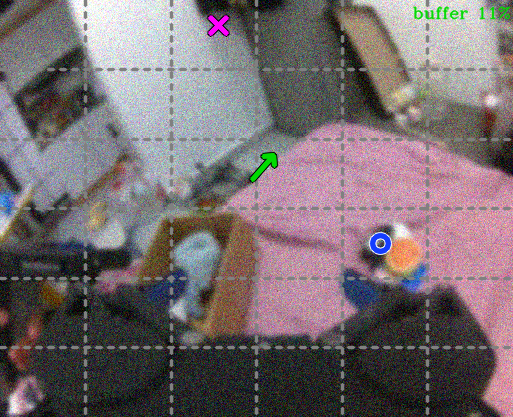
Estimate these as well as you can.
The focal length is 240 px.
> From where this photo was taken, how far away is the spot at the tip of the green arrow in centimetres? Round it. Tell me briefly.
I'd say 151 cm.
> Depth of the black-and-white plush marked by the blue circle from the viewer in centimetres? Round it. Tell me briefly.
31 cm, roughly.
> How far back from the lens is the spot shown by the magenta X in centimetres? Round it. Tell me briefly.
110 cm or so.
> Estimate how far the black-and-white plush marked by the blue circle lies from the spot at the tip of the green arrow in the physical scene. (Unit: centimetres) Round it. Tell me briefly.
roughly 127 cm
